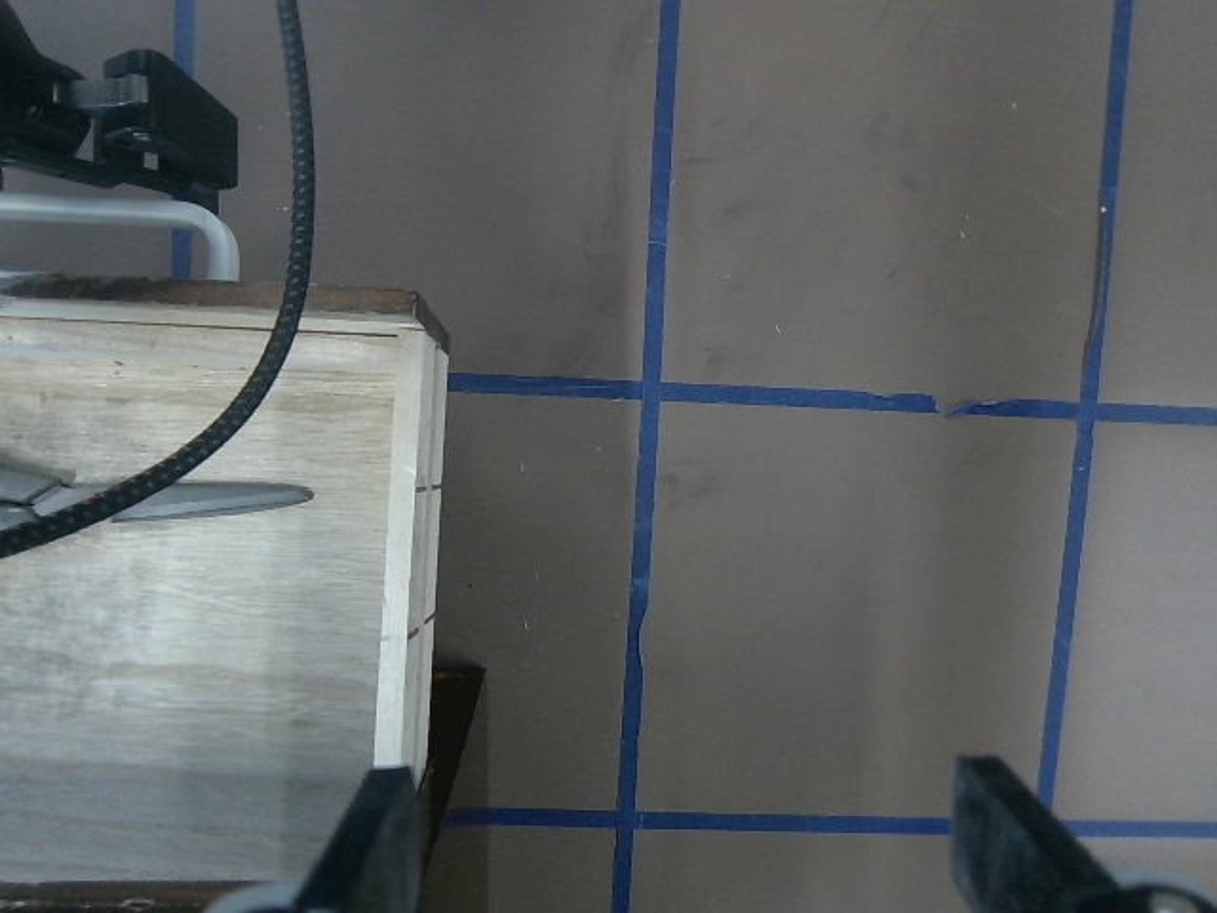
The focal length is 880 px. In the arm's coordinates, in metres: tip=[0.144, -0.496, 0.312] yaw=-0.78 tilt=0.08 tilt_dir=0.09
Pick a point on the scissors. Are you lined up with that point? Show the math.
Scissors: at (31, 495)
Spot straight below the gripper: (611, 542)
Error right in the picture ≈ -0.226 m
Error up in the picture ≈ 0.041 m
Picture right, in the arm's axes = (cos(yaw), sin(yaw)) = (cos(-0.78), sin(-0.78)) = (0.711, -0.703)
Picture up, in the arm's axes = (-sin(yaw), cos(yaw)) = (0.703, 0.711)
Move = error right × picture right + error up × picture up = -0.226 × (0.711, -0.703) + 0.041 × (0.703, 0.711) = (-0.132, 0.188) m
Goal = tip + move = (0.144, -0.496) + (-0.132, 0.188) = (0.012, -0.308) m
Length of the move = √((-0.132)² + 0.188²) = 0.230 m
Lined up (within 0.02 m)? 0.230 ≥ 0.02, so no
